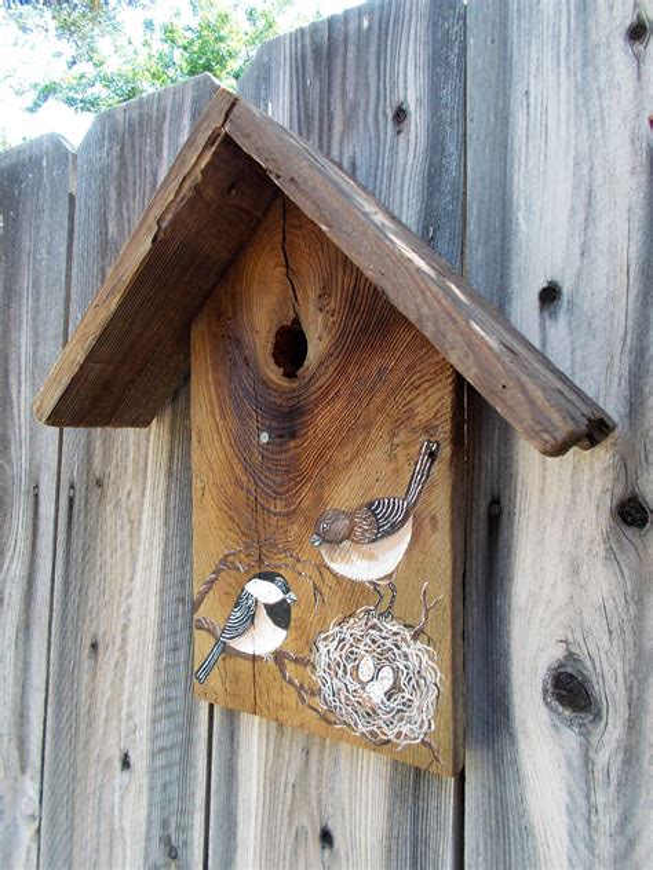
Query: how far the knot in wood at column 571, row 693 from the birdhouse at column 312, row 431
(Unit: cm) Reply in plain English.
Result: 18.9cm
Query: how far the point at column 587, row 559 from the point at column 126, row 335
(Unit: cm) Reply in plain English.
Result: 27.8cm
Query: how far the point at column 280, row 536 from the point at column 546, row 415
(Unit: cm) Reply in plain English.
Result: 18.7cm
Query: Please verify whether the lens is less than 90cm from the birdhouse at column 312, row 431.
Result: yes
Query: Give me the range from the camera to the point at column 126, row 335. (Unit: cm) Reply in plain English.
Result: About 59.5cm.
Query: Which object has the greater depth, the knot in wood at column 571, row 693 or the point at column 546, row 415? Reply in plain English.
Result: The knot in wood at column 571, row 693 sits farther back.
